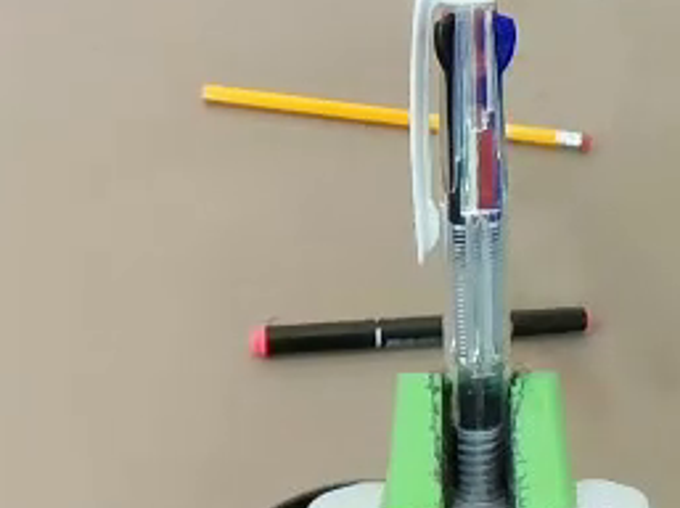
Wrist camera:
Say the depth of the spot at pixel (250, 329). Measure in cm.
36.9
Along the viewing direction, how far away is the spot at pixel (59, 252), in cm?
38.8
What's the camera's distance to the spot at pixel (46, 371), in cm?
35.4
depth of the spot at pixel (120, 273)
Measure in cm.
38.3
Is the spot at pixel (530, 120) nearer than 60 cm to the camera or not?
yes
